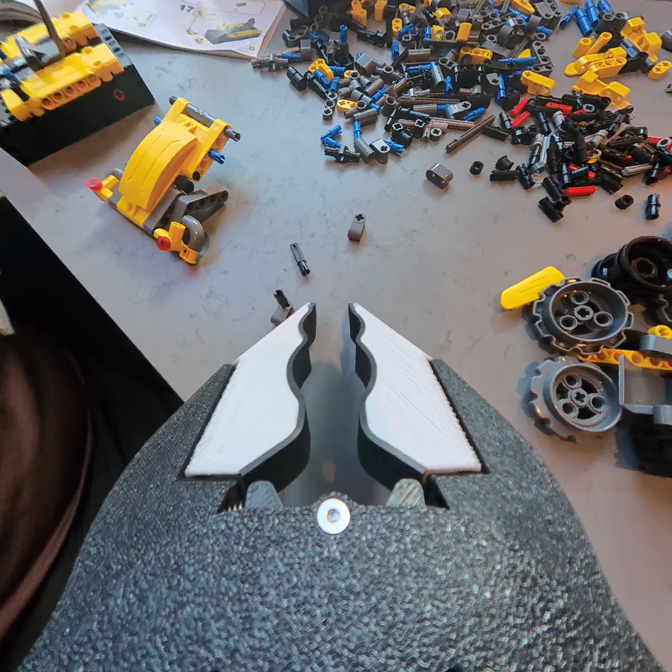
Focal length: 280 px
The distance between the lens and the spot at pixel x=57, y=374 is 261 millimeters.
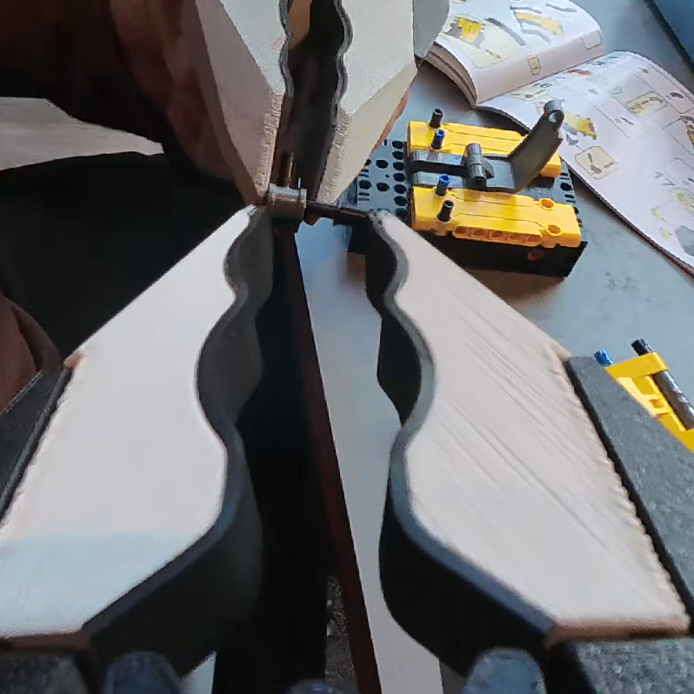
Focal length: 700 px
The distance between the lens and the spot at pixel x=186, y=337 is 99 millimeters.
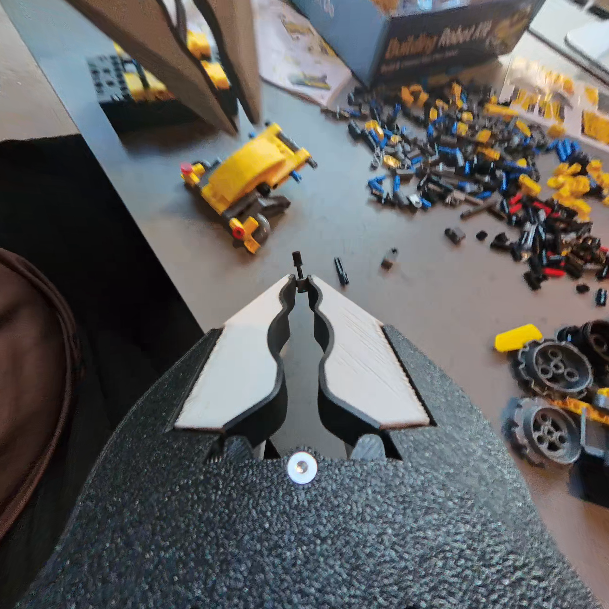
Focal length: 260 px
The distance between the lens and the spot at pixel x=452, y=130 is 257 millimeters.
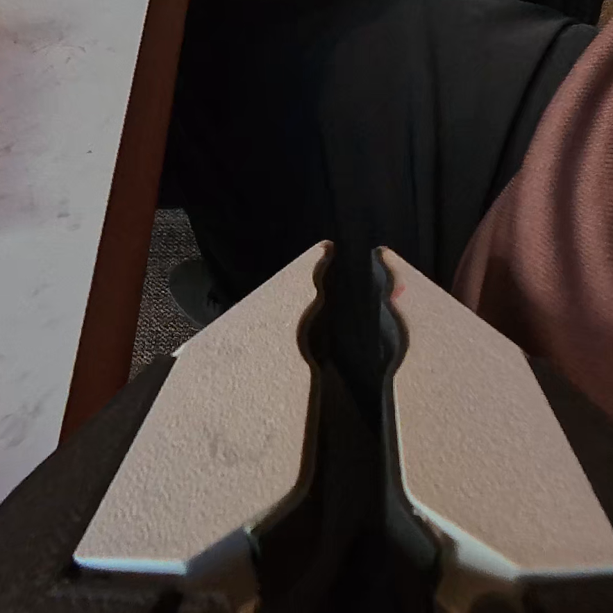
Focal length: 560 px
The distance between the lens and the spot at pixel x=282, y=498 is 72 millimeters.
